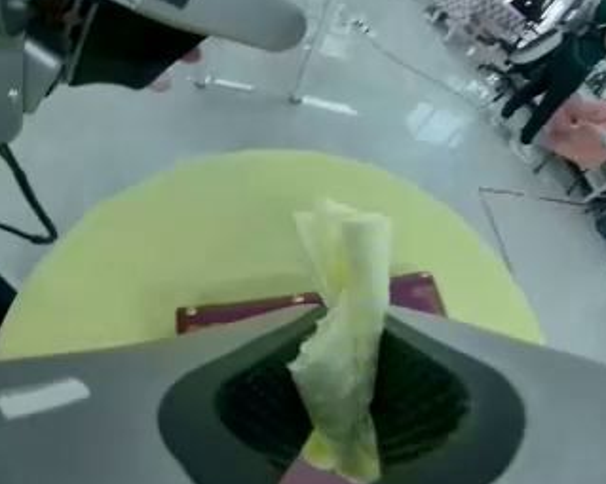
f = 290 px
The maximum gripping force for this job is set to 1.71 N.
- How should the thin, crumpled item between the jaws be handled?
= It should be held with a gentle grip and moved slowly so that it does not tear or slip.
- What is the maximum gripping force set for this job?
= 1.71 N
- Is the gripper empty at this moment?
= No, the gripper is holding a crumpled, pale item.
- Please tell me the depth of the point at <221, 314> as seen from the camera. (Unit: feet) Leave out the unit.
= 0.7
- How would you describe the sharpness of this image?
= Somewhat soft and blurry.
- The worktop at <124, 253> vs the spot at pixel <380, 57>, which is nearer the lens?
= worktop at <124, 253>
